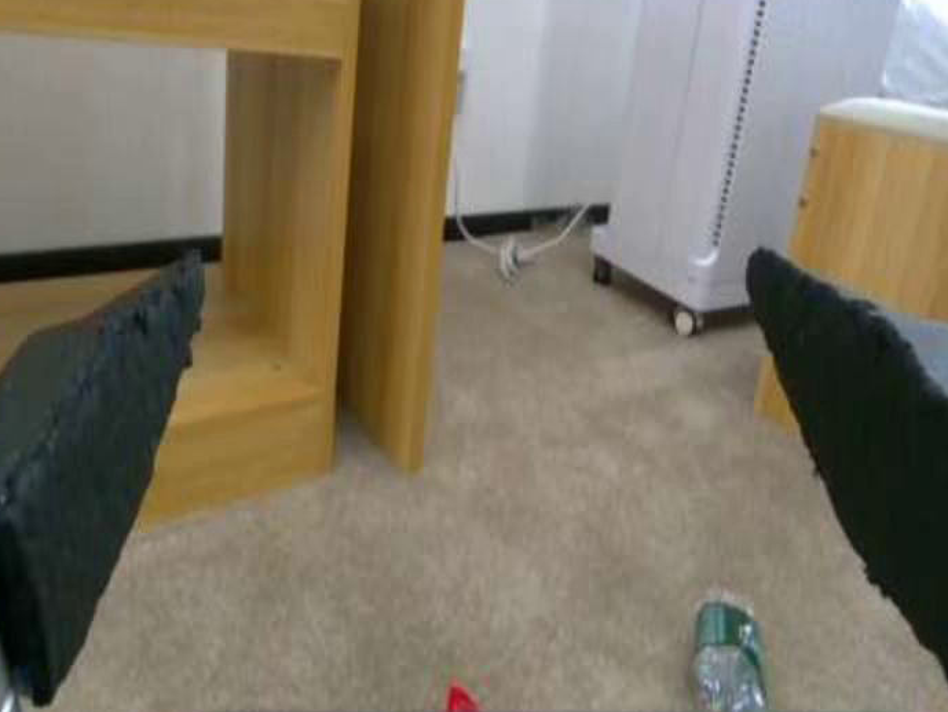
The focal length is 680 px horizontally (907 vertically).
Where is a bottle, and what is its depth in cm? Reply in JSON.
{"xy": [727, 657], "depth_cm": 65.1}
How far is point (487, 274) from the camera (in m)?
1.616
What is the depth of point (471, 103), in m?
1.742
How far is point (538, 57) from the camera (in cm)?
183.4
